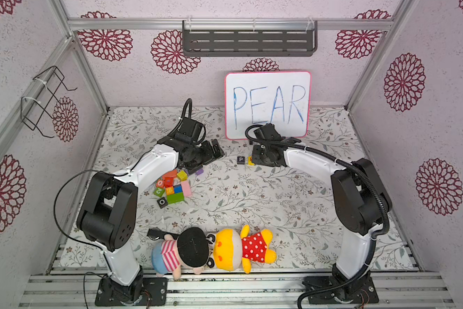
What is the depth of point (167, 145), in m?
0.660
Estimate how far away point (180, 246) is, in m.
0.765
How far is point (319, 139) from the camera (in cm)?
112.4
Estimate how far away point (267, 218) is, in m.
0.897
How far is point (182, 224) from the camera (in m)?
0.887
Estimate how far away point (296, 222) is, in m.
0.894
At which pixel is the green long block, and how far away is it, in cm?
(175, 197), 94.5 cm
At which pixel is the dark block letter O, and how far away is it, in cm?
(161, 201), 92.4 cm
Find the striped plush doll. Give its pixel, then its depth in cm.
(190, 250), 74.3 cm
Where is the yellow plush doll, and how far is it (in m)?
(231, 249), 0.761 m
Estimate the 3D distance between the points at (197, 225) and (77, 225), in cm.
46.2
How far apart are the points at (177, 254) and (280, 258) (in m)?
0.323
